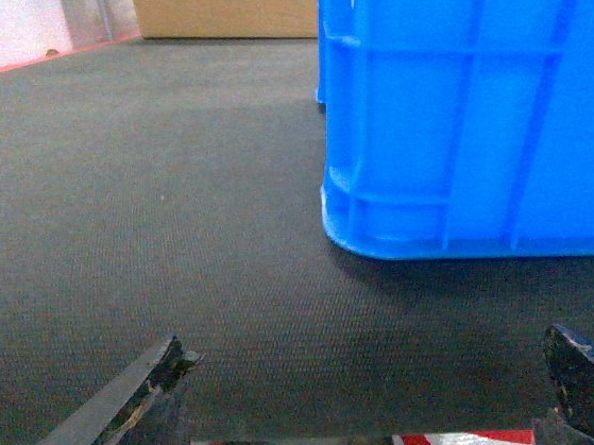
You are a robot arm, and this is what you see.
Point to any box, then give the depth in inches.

(495, 122), 6.5 inches

